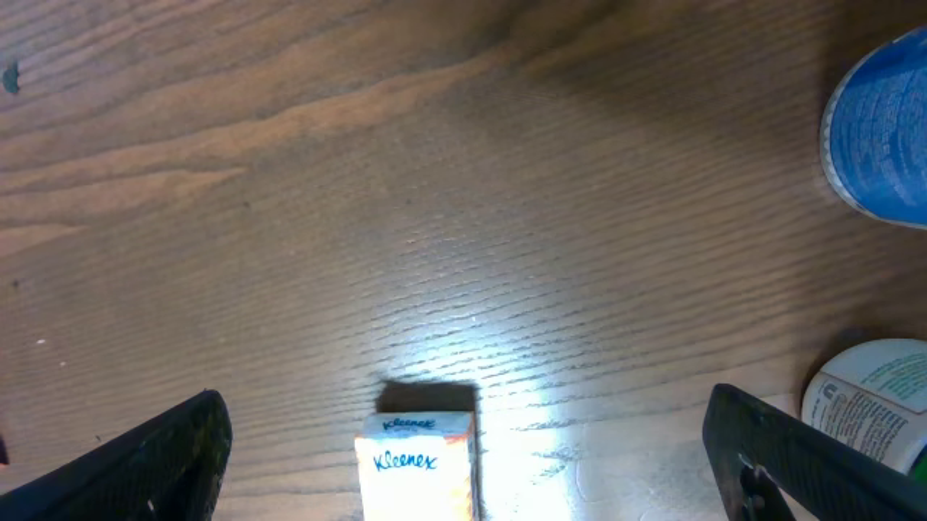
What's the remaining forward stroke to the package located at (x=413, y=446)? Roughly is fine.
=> 84 mm
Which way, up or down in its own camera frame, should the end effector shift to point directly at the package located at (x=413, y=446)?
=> Down
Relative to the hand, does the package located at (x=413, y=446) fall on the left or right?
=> Left
